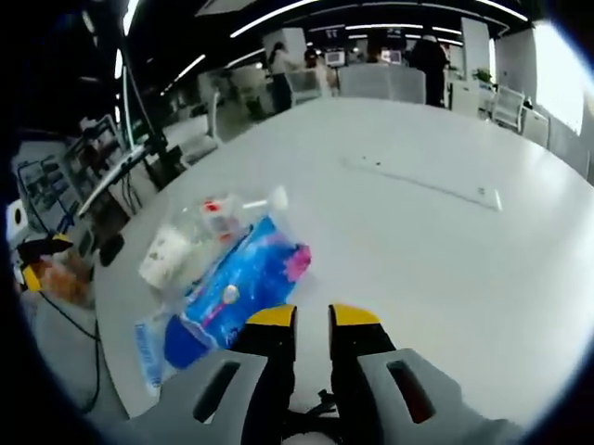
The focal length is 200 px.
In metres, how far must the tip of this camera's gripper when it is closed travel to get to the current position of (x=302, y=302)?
0.061

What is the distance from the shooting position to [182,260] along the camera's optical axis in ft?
0.739

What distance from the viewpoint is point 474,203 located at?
0.215 metres

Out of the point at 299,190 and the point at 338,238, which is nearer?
the point at 338,238

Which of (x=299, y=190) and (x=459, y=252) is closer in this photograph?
(x=459, y=252)

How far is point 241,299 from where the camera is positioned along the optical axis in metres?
0.163

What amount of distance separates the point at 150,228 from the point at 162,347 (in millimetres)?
284

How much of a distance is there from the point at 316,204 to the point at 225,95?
465.0 cm

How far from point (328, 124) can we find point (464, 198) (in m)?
0.418

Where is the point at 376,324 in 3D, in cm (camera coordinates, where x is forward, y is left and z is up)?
(7.9, -3.4, -5.1)

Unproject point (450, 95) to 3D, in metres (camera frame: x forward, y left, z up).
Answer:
(1.668, -1.904, 1.614)

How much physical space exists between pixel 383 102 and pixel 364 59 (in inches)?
77.46

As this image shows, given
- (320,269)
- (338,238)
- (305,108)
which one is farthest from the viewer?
(305,108)

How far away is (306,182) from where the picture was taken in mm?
323

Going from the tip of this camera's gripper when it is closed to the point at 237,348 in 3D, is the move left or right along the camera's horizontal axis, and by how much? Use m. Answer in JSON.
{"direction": "left", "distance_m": 0.036}

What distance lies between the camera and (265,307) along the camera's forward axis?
0.154 m

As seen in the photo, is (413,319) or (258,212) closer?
(413,319)

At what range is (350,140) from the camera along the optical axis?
0.417 m

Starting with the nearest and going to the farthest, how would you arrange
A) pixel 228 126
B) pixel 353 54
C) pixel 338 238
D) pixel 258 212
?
1. pixel 338 238
2. pixel 258 212
3. pixel 353 54
4. pixel 228 126

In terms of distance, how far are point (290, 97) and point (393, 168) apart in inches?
116.76

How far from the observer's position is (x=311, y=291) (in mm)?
186

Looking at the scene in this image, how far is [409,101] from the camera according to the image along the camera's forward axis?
2.213ft

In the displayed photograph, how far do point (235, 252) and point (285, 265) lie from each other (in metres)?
0.050

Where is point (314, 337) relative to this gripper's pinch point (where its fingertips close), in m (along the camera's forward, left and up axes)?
(0.024, 0.004, -0.052)

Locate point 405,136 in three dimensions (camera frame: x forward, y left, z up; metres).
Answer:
(0.395, -0.235, 0.191)

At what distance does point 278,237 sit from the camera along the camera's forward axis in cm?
19.1

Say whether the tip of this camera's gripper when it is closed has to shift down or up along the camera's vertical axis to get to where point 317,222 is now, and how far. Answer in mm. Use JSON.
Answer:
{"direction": "up", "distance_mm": 50}
